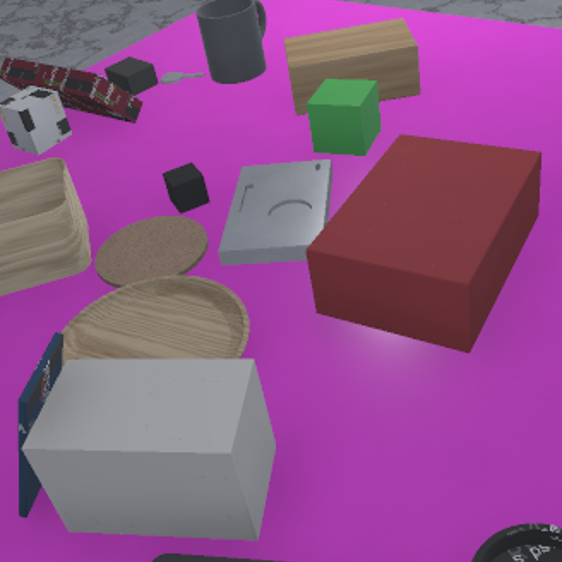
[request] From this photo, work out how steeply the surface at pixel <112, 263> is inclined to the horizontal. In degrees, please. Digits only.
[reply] 0
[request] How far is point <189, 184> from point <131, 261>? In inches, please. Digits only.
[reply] 3.5
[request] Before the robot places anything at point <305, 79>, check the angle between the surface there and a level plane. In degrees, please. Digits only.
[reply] 90
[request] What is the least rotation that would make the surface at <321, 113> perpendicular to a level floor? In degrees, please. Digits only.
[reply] 2
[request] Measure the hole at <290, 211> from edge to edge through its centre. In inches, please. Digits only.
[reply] 1.4
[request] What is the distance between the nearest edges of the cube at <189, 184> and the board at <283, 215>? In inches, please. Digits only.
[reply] 1.0
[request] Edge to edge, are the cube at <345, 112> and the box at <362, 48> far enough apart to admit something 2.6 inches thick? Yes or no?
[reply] No.
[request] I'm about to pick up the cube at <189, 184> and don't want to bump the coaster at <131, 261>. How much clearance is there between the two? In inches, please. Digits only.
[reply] 0.3
